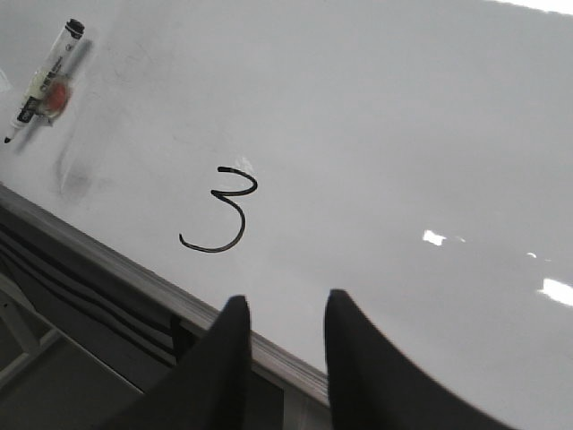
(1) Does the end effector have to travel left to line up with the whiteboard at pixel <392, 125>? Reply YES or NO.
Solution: NO.
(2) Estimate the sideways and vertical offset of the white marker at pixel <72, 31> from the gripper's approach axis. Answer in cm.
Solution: 18.4 centimetres left, 7.7 centimetres up.
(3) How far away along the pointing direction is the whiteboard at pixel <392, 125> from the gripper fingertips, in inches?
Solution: 7.6 inches.
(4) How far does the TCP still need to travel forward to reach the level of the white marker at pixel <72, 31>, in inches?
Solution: 12.4 inches.
